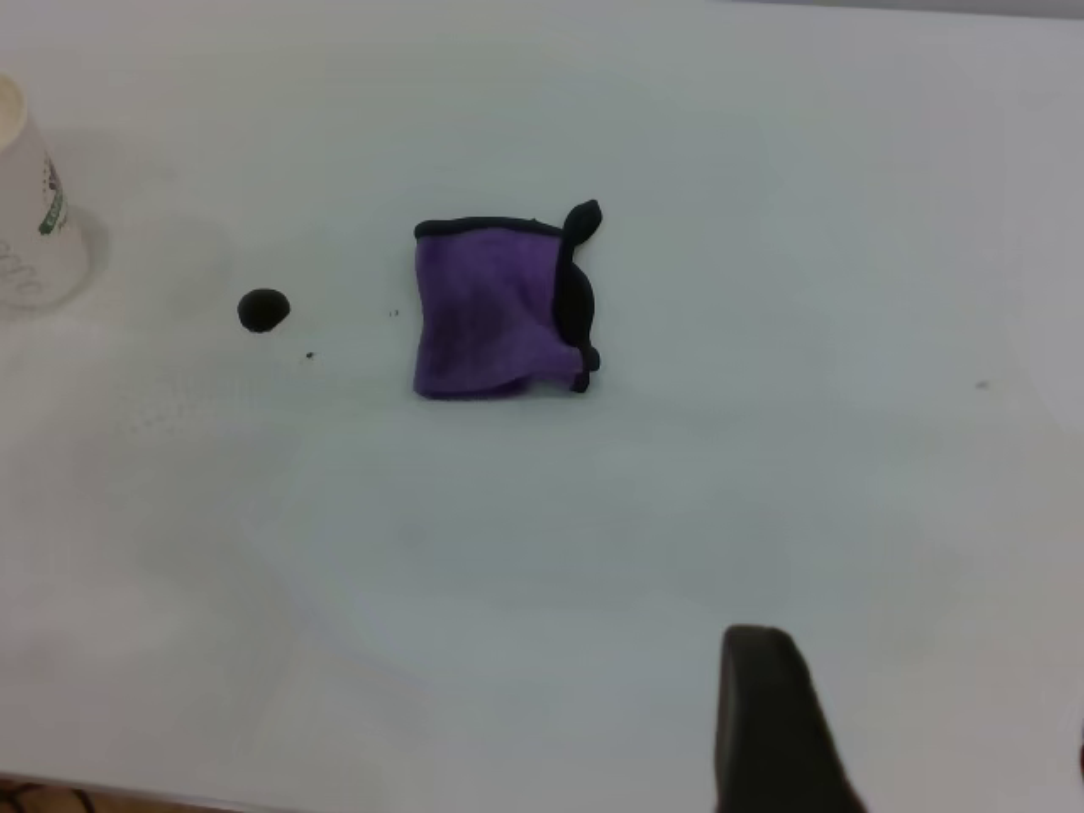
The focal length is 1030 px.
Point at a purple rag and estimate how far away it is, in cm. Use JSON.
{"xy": [497, 310], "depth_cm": 57.3}
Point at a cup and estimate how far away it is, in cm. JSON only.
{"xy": [34, 222], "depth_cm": 56.1}
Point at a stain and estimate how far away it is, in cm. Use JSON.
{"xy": [263, 310], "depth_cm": 60.2}
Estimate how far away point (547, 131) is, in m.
0.664
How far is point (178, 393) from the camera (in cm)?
57.5
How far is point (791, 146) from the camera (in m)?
0.644
